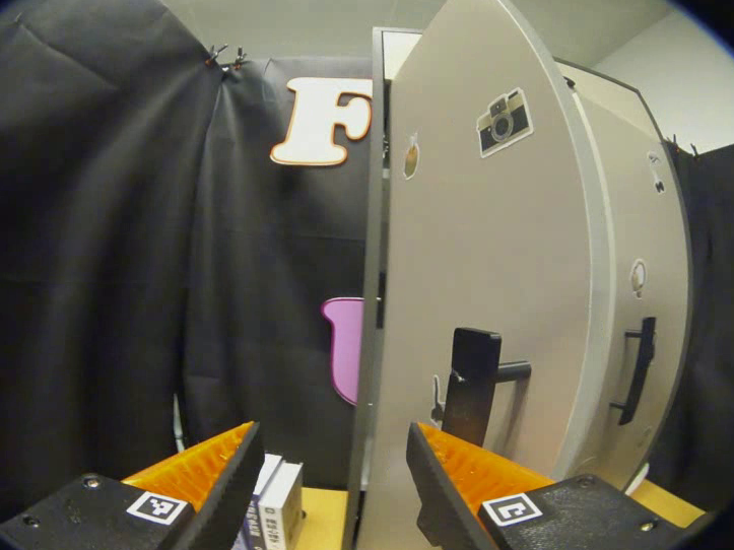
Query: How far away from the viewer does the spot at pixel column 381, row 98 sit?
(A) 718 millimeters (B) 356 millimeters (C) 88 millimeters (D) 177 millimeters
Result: (B)
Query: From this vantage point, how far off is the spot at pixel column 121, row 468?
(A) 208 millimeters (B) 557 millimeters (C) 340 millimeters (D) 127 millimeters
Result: (C)
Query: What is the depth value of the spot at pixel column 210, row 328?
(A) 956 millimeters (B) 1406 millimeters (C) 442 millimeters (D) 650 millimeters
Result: (D)
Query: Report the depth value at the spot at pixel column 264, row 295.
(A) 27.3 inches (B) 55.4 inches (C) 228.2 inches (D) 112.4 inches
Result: (A)
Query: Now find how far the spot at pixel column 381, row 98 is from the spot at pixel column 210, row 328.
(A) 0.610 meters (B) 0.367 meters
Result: (A)
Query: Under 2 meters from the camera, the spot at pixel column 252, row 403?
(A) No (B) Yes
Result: (B)
